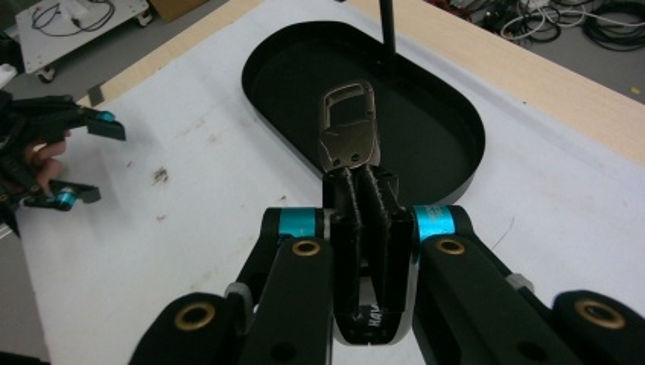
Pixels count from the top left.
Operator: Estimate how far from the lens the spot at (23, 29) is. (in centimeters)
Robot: Around 172.1 centimeters
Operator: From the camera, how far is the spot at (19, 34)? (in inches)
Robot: Around 67.3 inches
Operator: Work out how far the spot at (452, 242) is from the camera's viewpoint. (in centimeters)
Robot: Around 7.0 centimeters
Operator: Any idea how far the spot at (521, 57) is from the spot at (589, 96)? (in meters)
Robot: Around 0.084 meters
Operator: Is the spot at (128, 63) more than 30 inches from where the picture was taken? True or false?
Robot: True
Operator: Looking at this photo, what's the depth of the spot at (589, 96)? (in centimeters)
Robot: Around 34.3 centimeters
